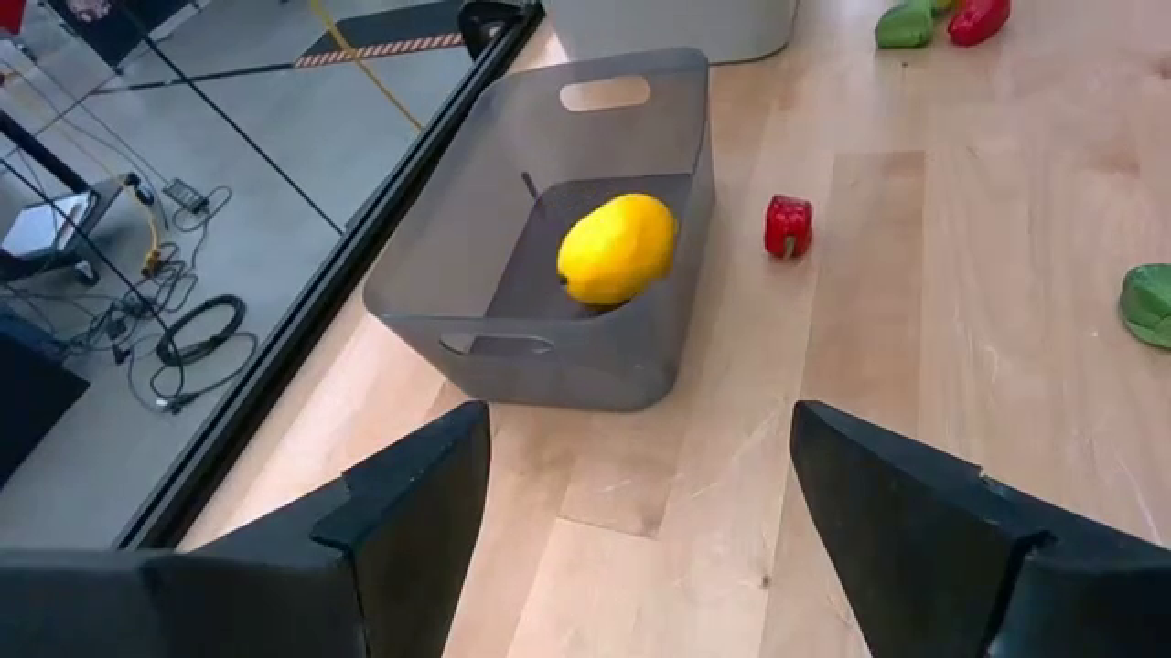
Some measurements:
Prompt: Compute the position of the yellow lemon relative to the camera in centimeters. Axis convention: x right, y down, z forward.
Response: (1.2, -3.9, 28.5)

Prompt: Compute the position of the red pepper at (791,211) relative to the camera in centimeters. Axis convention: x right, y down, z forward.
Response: (10.3, -6.4, 30.4)

